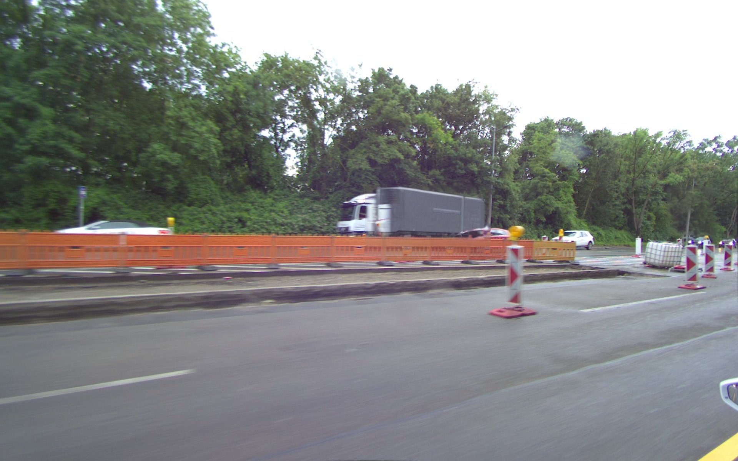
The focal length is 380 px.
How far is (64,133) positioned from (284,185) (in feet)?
47.0

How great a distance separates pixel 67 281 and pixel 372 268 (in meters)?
8.71

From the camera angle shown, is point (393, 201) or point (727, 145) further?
point (727, 145)

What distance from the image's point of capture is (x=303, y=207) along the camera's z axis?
89.8 feet

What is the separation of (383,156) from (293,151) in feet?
38.7

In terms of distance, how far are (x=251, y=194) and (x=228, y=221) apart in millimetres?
3289

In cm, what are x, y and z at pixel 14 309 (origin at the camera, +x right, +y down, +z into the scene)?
(-583, 119, 616)

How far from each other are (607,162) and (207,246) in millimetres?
50208

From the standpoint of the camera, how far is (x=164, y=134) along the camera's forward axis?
22.3 m

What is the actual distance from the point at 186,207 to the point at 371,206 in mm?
11551

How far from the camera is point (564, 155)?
141ft

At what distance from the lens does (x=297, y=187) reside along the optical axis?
100ft

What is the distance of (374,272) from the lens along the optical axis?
1313cm

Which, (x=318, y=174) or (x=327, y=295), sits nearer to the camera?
(x=327, y=295)

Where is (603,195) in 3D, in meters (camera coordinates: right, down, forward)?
(34.34, -5.41, 56.20)

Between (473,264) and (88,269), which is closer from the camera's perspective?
(88,269)

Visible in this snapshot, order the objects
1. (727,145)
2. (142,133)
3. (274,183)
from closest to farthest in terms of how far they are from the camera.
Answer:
(142,133) → (274,183) → (727,145)

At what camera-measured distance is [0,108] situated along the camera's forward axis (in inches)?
712

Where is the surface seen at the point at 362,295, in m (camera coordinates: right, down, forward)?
(-0.24, 1.47, 9.35)

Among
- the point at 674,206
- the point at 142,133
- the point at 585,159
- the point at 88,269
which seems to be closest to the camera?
the point at 88,269

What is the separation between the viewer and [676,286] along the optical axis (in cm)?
1106

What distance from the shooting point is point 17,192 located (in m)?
20.0

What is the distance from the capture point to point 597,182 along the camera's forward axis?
48.2 meters
